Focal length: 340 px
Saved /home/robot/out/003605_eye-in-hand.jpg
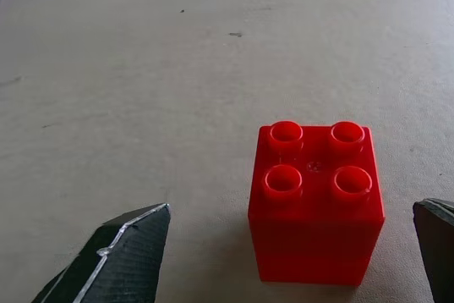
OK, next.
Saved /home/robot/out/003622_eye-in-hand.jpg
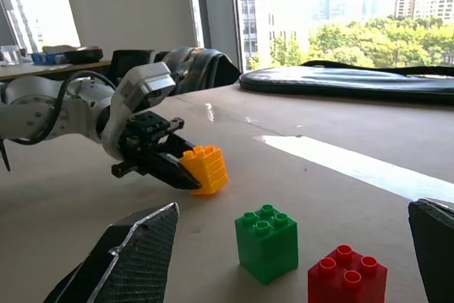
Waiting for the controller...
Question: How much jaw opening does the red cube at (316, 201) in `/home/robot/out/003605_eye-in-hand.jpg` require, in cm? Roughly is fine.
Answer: 3 centimetres

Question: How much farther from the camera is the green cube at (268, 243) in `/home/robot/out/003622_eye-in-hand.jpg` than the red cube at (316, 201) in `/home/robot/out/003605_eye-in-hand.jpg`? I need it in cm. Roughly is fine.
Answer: 13 centimetres

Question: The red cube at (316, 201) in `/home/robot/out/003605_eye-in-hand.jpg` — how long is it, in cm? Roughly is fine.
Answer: 5 centimetres

